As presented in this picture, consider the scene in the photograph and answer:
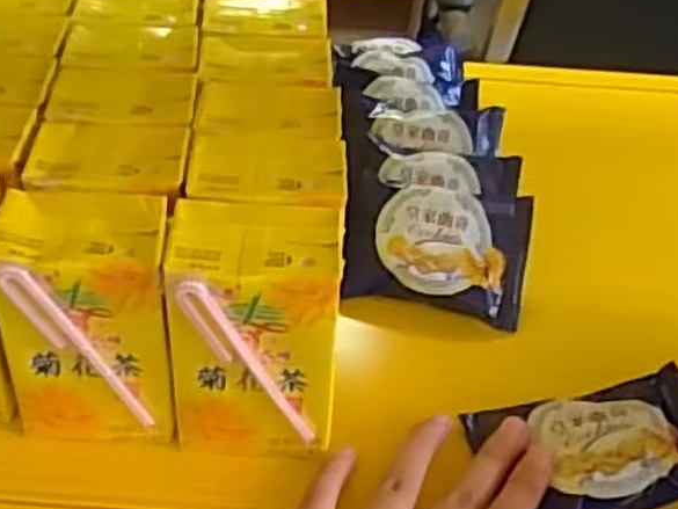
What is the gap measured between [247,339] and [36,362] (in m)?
0.087

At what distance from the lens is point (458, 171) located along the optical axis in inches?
18.81

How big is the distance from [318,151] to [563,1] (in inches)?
30.09

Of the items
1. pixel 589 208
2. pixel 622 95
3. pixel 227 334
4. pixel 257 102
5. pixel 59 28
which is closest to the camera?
pixel 227 334

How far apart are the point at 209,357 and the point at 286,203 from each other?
6.6 centimetres

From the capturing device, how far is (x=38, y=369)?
350 mm

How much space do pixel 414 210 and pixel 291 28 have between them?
11.1 cm

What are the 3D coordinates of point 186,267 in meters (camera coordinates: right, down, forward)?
(-0.054, 0.004, 0.314)

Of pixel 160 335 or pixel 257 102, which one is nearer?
pixel 160 335

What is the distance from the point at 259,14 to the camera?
1.501 ft

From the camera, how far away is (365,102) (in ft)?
1.686

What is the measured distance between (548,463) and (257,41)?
236 mm

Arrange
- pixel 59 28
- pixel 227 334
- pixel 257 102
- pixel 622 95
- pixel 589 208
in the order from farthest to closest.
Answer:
pixel 622 95 > pixel 589 208 > pixel 59 28 > pixel 257 102 > pixel 227 334

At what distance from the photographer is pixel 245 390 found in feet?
1.157

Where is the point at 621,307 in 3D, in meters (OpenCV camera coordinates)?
(0.156, 0.029, 0.509)

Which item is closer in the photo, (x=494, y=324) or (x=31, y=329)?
(x=31, y=329)

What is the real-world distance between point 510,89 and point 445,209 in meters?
0.220

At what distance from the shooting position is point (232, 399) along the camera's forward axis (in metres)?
0.358

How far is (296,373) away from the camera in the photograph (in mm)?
349

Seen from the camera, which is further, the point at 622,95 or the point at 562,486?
the point at 622,95

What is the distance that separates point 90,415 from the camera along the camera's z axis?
36.7cm

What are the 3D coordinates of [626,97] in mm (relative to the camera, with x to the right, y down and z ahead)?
(196, -108, 622)

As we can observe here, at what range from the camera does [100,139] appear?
0.371 m
